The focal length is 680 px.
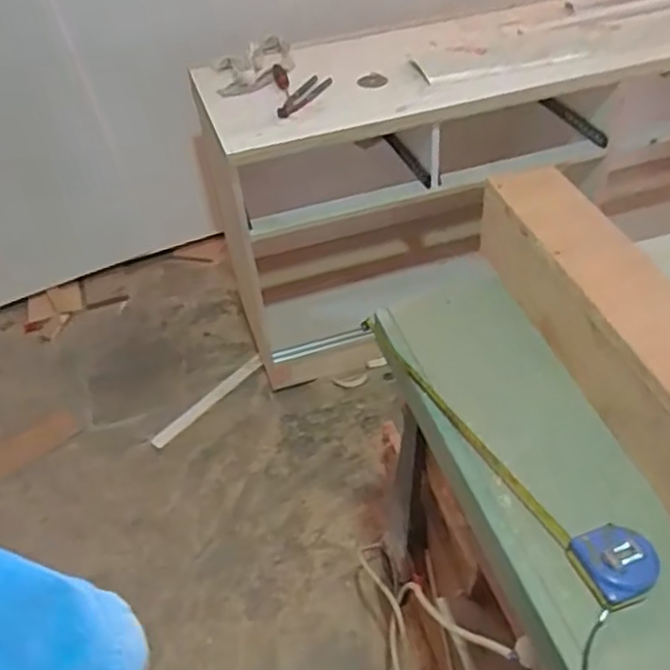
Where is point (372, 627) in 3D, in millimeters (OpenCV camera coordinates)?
(80, 631, 1455)

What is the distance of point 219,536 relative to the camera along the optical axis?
169.6cm

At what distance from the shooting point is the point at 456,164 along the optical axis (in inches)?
71.36

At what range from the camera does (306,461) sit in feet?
5.98

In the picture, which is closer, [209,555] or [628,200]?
[209,555]

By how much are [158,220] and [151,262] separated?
0.94m

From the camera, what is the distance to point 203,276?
8.428 feet

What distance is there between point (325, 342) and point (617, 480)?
1.37 metres

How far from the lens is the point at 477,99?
5.643 feet

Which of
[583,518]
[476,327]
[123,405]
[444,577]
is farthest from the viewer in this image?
[123,405]

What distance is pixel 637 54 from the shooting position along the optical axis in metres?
1.83

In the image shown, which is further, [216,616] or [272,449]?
[272,449]

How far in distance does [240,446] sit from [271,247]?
33.18 inches

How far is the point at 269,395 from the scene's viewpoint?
2099mm

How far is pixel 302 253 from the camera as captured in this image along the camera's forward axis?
2.42 meters

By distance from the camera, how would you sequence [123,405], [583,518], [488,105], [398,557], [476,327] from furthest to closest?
[123,405], [488,105], [398,557], [476,327], [583,518]

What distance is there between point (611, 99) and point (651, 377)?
1.45m

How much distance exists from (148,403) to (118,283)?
735 millimetres

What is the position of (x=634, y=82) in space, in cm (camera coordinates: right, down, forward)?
(81.6, -68.7, 184.0)

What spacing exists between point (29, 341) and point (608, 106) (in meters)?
2.02

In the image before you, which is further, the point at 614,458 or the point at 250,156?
the point at 250,156

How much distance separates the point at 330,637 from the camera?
1463 mm

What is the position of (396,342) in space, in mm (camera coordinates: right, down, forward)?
(78, 9, 855)
